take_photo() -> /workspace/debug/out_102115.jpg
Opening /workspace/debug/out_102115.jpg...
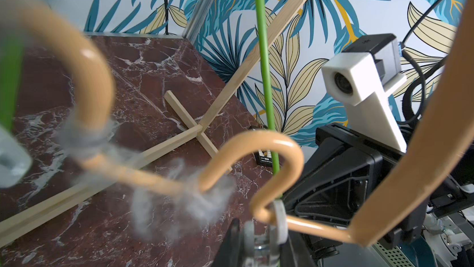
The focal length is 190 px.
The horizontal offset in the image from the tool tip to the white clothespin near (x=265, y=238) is 0.002 m to the right.
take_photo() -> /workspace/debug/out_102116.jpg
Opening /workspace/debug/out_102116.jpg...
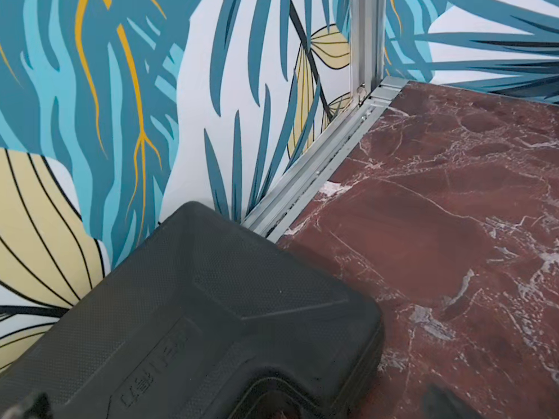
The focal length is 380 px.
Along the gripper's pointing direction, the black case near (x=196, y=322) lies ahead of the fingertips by 0.121 m.
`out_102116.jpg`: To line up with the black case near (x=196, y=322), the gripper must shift left.
